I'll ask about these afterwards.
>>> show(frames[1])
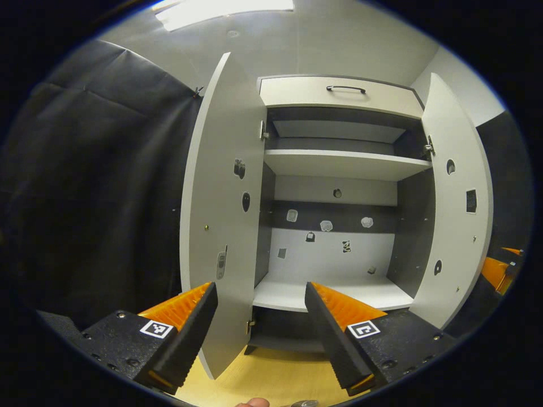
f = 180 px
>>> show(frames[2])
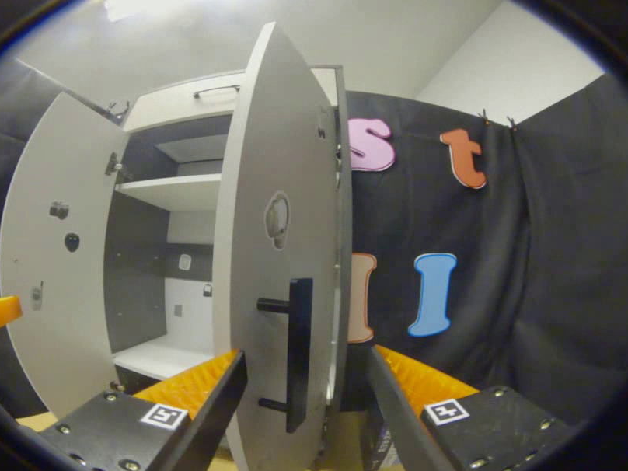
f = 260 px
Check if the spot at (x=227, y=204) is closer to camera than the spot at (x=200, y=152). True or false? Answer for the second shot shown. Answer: true
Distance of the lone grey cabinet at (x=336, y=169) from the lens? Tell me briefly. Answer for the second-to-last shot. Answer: It's about 538 millimetres away.
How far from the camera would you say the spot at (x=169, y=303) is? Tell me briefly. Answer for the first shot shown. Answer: 90 millimetres or so.
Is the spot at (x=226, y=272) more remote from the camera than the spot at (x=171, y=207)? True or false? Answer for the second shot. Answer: false
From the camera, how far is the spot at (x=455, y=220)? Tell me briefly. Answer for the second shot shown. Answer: It's roughly 671 millimetres from the lens.
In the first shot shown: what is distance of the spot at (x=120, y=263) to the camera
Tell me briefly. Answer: 416 millimetres or so.
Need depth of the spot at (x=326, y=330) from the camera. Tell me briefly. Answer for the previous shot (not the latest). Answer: It's about 78 millimetres away.
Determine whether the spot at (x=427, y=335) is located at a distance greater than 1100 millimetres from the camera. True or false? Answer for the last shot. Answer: false
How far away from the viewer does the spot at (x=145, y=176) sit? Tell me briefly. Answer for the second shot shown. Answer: About 512 millimetres.
